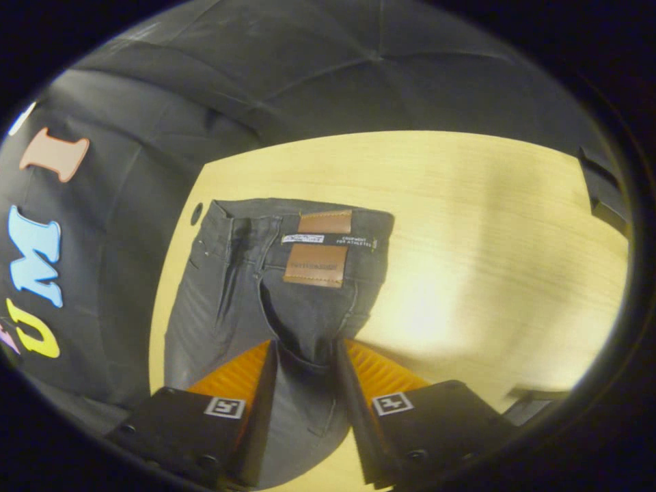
how far away is pixel column 229, row 300 from the camera in this shot
A rough figure will do.
~0.22 meters

Any idea how far pixel column 312, row 116 is from pixel column 214, row 391? A rough figure will do.
~0.64 meters

Camera distance of pixel column 303, row 353? A rough figure will do.
~0.14 meters

